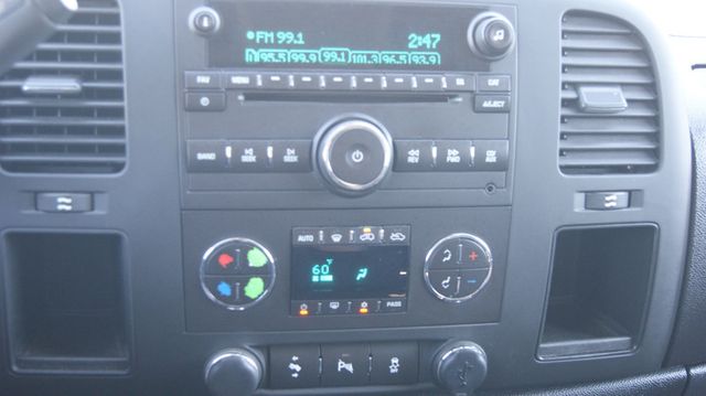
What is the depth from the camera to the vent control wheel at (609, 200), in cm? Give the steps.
Opposite edges: (584, 201), (630, 200)
Actual size parallel to the image plane ~ 2.9 cm
Apparent size = sqrt((630 - 584)**2 + (201 - 200)**2) = 46 px
Focal length ~ 840 px
Distance from the camera = focal length * actual size / apparent size = 840 * 2.9 / 46 = 53.0 cm
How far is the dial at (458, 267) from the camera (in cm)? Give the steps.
Opposite edges: (423, 267), (493, 267)
Actual size parallel to the image plane ~ 4.3 cm
Apparent size = 493 - 423 = 70 px
Distance from the camera = focal length * actual size / apparent size = 840 * 4.3 / 70 = 51.6 cm
